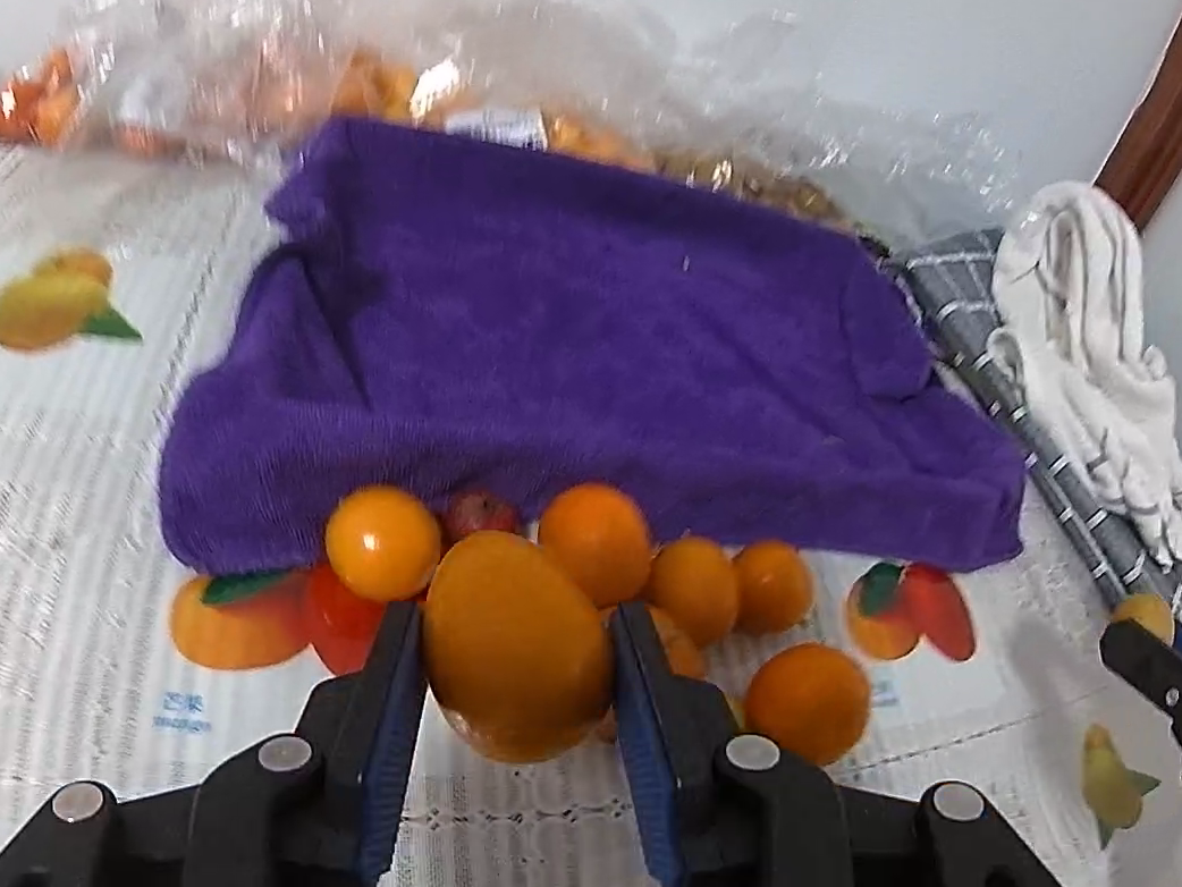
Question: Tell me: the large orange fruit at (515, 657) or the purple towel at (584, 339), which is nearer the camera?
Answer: The large orange fruit

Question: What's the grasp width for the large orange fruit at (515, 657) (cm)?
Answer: 3.8 centimetres

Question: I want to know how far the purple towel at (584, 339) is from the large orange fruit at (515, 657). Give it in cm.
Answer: 21.8 centimetres

